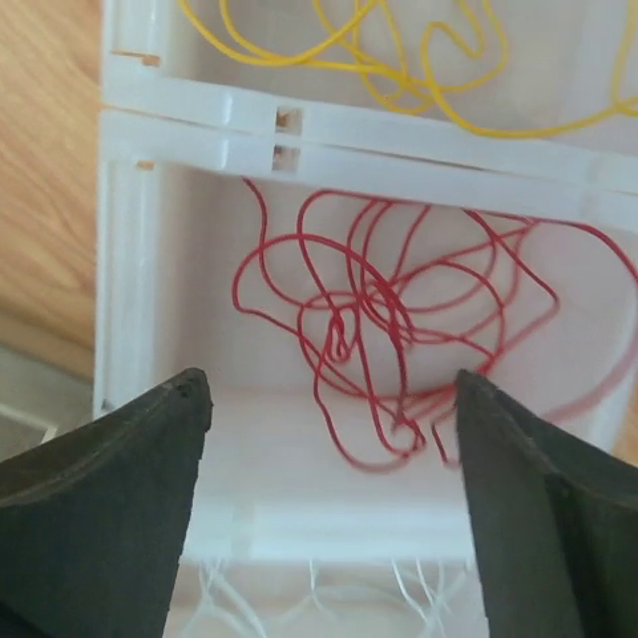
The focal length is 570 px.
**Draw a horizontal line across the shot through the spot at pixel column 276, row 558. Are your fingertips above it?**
Yes

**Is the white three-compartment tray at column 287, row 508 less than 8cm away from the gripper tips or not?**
Yes

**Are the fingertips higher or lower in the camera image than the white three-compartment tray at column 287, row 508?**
Higher

